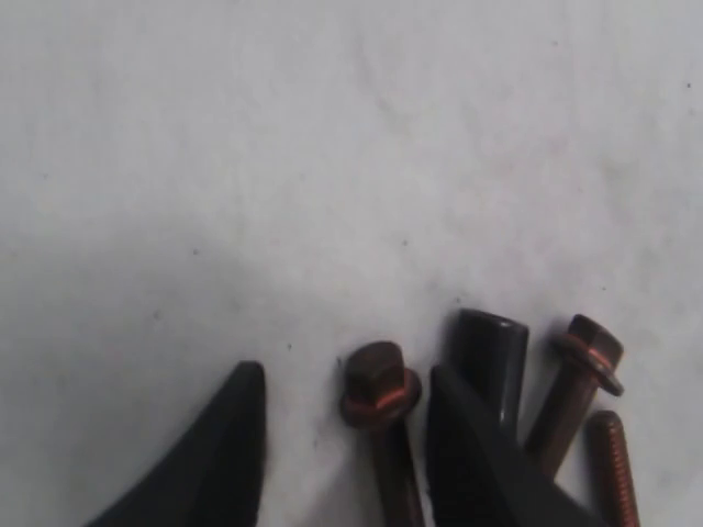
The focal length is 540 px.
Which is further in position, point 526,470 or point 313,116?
point 313,116

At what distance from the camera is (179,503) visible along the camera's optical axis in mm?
78

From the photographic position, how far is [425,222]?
13.3cm

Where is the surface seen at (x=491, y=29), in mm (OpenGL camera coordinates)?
(32, 50, -134)

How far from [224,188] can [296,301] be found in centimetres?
3.0

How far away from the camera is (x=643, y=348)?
147 mm

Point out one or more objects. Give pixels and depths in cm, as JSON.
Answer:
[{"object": "dark sleeve", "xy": [491, 351], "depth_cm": 12.5}, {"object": "bare threaded shaft", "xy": [615, 462], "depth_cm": 13.8}, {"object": "bolt", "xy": [379, 389], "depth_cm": 12.0}]

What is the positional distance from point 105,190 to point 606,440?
13.2 centimetres

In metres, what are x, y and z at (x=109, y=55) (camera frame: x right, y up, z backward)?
(-0.052, 0.039, -0.118)

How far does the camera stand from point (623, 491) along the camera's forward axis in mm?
138

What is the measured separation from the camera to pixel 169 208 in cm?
12.1

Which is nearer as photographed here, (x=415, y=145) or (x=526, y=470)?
(x=526, y=470)

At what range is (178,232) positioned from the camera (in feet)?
0.400

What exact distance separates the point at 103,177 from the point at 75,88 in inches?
0.75

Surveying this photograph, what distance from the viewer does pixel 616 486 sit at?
0.139m

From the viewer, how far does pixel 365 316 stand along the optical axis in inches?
5.18

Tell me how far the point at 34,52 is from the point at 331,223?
0.233 ft

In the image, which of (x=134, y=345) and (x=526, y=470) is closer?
(x=526, y=470)
